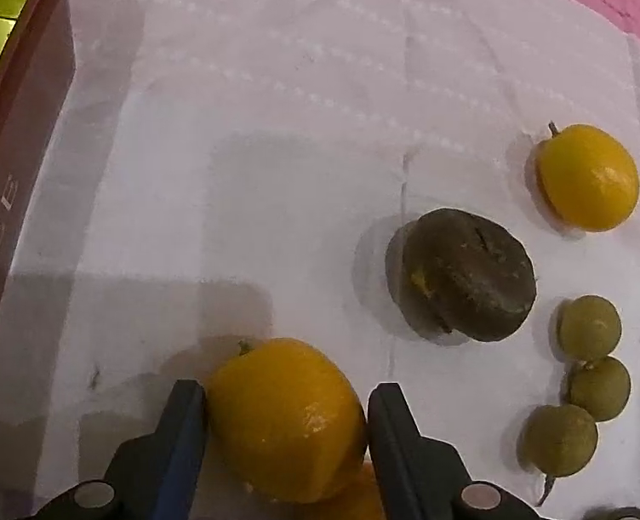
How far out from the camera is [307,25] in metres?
0.164

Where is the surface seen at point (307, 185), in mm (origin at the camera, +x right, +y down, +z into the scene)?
(-4, -22, 153)

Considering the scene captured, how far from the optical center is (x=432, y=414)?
15.6 centimetres

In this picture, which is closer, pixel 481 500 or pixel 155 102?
pixel 481 500

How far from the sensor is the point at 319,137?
0.158 metres

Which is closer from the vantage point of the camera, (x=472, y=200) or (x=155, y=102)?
(x=155, y=102)

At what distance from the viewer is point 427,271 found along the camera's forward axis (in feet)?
0.457

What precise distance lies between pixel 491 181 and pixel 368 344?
76 mm

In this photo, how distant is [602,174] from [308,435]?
0.132 meters

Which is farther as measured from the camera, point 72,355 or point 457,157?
point 457,157

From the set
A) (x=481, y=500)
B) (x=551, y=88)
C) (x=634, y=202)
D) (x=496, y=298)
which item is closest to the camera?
(x=481, y=500)

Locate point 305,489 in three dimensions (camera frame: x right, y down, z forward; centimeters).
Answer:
(-0.3, 5.2, 11.1)

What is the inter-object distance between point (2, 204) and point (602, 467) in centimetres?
22.3

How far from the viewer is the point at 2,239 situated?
0.355ft

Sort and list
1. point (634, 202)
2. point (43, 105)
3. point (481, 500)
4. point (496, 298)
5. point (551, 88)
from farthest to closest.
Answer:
point (551, 88) > point (634, 202) > point (496, 298) > point (43, 105) > point (481, 500)

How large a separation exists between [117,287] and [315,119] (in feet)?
0.255

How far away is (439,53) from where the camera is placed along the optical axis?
182 mm

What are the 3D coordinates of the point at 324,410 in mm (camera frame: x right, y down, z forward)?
(1, 33, 112)

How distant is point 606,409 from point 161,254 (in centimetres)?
15.6

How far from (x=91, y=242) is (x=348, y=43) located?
0.106 m

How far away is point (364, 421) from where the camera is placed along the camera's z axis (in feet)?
0.393

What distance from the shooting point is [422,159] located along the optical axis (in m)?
0.170

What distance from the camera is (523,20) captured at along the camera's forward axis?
20.5cm
